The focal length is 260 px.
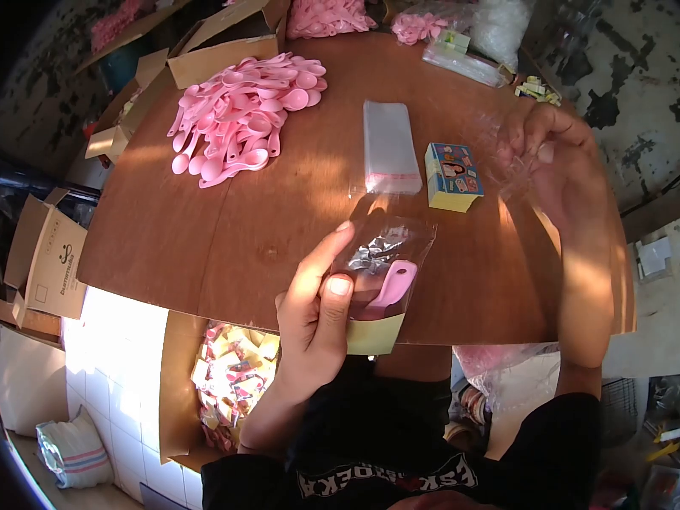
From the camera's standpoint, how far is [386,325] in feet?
0.729

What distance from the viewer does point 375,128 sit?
0.387 meters

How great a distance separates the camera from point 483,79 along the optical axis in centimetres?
47.5

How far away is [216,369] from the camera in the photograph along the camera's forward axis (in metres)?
0.821

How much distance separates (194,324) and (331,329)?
0.902 metres

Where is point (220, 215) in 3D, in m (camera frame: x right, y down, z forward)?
(-0.168, -0.056, 0.341)

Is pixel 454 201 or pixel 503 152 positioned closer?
pixel 503 152

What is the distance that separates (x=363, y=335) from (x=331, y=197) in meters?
0.197

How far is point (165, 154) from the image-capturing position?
386mm

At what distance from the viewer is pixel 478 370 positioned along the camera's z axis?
20.37 inches

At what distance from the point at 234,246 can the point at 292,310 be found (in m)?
0.188

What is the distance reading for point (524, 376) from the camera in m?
0.413

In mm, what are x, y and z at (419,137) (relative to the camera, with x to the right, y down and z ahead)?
(129, -198, 398)

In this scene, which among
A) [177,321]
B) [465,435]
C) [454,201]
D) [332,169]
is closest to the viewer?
[454,201]

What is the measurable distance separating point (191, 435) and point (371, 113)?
1.237m

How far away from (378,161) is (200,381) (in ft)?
3.161

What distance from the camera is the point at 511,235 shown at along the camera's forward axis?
13.65 inches

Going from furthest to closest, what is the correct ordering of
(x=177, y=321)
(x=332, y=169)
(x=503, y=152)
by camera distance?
(x=177, y=321) > (x=332, y=169) > (x=503, y=152)

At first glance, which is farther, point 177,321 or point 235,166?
point 177,321

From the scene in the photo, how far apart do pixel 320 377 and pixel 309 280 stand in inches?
3.25

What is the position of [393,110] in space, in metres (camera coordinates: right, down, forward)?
(0.088, -0.253, 0.403)

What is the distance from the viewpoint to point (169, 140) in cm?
39.5

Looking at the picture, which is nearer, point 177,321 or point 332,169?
point 332,169
